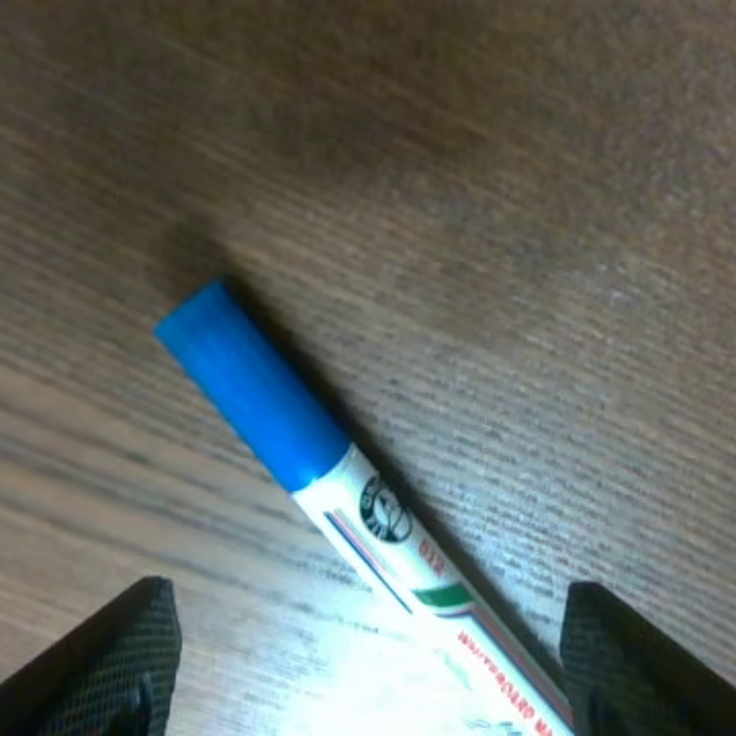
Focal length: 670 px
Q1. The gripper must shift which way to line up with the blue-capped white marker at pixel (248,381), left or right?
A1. left

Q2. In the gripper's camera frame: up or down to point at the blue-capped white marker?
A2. up

